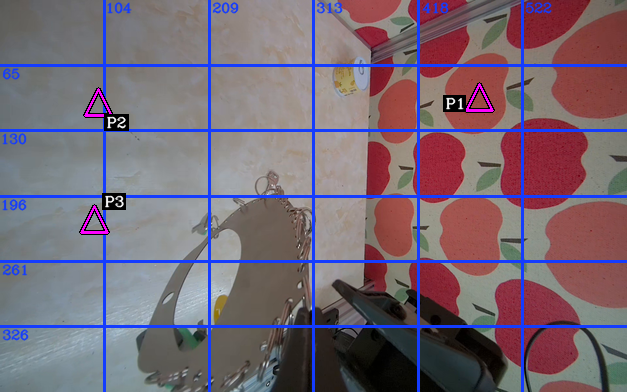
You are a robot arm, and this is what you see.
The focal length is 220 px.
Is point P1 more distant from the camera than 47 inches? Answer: No
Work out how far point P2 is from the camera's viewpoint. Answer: About 10.2 inches
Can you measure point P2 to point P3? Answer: About 5.1 inches
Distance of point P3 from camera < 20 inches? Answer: Yes
